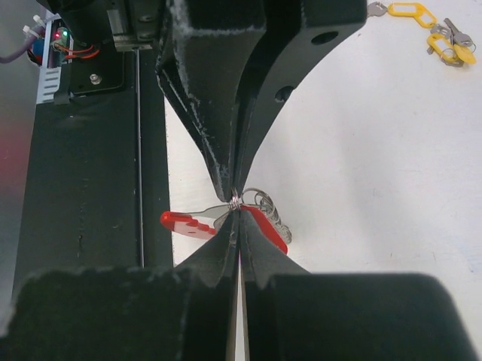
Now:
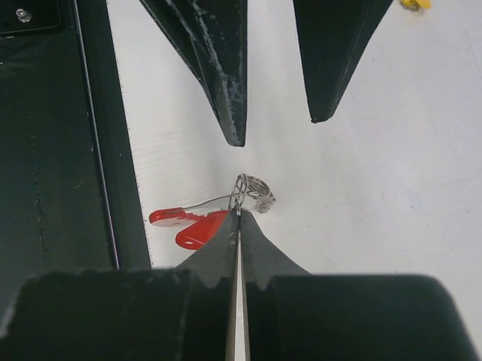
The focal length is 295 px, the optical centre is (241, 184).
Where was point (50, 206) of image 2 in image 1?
[90, 243]
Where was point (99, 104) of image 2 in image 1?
[146, 151]
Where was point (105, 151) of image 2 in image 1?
[145, 194]
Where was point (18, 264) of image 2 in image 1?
hidden
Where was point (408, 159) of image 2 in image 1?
[462, 216]
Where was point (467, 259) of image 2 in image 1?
out of view
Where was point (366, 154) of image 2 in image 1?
[411, 208]
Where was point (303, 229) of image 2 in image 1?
hidden
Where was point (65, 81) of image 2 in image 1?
[120, 131]
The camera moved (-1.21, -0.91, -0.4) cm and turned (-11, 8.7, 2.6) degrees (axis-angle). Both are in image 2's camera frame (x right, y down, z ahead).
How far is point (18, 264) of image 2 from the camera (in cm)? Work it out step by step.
Same point in image 1: hidden, so can't triangulate
Estimated depth ≈ 28.7 cm
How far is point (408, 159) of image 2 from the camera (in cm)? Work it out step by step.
Same point in image 1: (462, 216)
Lens distortion: small
Without the rotation = (462, 216) rotated by (11, -8.7, -2.6) degrees = (399, 151)
Parallax in x = 399 − 408 = -9 px, too small to triangulate
Estimated depth ≈ 34.8 cm
